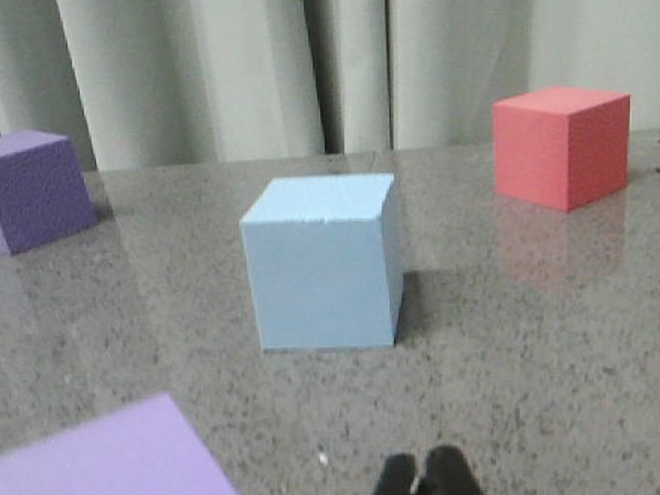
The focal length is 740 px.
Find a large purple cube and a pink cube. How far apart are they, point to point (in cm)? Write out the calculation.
Large purple cube: pixel (21, 194), depth ≈ 46.2 cm
Pink cube: pixel (558, 137), depth ≈ 43.7 cm
Difference in the image plane ≈ 32.9 cm
Depth difference = 46.2 - 43.7 = 2.5 cm
Total distance = sqrt(difference in the image plane^2 + depth difference^2) = sqrt(32.9^2 + 2.5^2) = 33.0 cm
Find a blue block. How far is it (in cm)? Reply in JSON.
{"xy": [322, 235], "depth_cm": 30.6}
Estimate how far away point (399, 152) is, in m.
0.606
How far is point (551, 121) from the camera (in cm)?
43.8
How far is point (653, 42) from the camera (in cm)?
59.5
